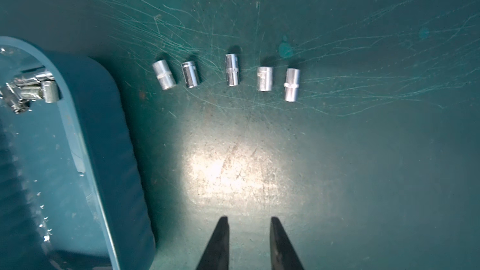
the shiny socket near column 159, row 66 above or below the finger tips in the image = above
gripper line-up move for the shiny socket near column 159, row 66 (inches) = 2.9 to the left, 1.5 up
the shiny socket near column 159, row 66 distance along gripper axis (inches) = 4.9
